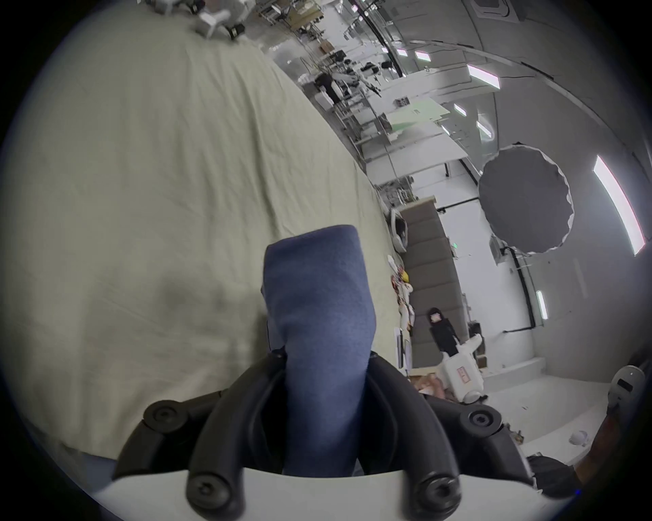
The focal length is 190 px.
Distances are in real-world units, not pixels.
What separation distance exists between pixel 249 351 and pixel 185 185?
9.02 inches

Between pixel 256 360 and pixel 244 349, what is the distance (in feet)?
0.08

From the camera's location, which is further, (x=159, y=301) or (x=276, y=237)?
(x=276, y=237)

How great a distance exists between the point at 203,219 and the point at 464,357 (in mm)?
503

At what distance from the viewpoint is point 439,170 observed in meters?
7.55

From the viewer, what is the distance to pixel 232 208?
251 mm

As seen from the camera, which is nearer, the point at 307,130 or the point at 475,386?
the point at 475,386

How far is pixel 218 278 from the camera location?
21.1 cm

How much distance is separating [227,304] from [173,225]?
11.5cm

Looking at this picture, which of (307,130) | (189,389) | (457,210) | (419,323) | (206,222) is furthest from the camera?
(457,210)

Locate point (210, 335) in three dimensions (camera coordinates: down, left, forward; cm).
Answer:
(8.3, 13.0, 18.2)

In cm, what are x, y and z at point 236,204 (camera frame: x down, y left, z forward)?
(-8.5, 13.2, 25.8)

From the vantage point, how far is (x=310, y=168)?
19.71 inches

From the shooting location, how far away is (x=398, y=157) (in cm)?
292.9

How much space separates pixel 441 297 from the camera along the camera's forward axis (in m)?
1.00

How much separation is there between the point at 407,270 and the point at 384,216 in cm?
38.2

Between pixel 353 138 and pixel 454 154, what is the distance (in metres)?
2.21

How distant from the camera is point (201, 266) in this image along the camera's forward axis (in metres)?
0.20

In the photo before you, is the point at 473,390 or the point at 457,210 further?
the point at 457,210

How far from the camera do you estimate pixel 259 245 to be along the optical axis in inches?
11.08

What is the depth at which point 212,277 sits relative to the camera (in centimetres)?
20.4

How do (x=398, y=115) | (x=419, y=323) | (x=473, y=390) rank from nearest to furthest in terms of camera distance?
(x=473, y=390)
(x=419, y=323)
(x=398, y=115)

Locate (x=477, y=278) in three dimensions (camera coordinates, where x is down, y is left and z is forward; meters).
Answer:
(0.637, -5.779, 5.856)
